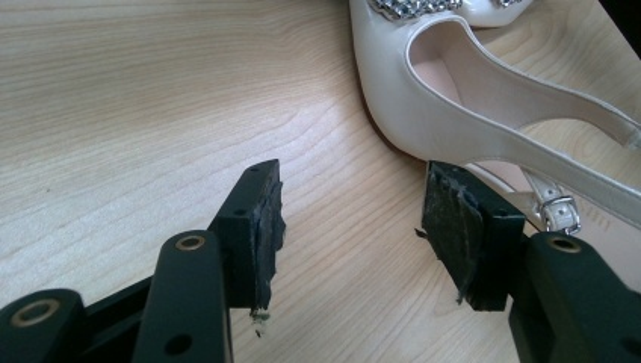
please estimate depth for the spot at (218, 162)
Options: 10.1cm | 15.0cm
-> 15.0cm
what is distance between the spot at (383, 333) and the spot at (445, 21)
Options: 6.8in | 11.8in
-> 6.8in
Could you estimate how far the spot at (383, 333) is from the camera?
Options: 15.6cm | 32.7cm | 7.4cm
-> 15.6cm
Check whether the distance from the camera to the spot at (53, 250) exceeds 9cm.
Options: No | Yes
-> Yes
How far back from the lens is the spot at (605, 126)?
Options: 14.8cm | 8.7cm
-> 14.8cm
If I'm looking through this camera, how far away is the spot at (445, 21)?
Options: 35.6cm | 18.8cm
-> 18.8cm
